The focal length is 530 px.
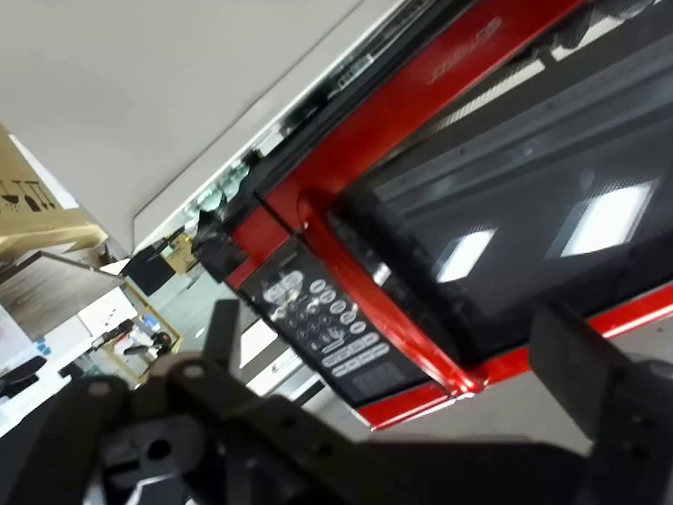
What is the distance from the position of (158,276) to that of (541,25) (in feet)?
11.098

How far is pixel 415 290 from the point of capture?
44.8 centimetres

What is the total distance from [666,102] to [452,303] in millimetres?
198

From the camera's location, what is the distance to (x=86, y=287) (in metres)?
1.147

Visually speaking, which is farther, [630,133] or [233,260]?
[233,260]

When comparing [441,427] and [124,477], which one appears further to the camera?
[441,427]

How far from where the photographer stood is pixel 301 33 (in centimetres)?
35.5

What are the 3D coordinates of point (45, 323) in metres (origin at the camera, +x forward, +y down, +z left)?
(1.188, 0.165, 0.677)

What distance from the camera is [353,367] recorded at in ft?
1.618

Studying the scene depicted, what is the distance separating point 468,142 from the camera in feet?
1.230

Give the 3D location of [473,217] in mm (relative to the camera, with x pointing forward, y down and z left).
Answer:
(404, -25, -100)

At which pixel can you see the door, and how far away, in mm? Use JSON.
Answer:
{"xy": [551, 172], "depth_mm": 372}

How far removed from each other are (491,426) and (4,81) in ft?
8.796

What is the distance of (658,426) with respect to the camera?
0.096 meters

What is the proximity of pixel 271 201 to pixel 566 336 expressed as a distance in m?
0.309

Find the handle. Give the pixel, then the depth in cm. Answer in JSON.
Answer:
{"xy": [380, 303], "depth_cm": 40.6}

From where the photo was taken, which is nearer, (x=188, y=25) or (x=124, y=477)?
(x=124, y=477)

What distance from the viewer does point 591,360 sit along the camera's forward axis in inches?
5.32

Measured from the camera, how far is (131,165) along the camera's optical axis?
37.1 centimetres
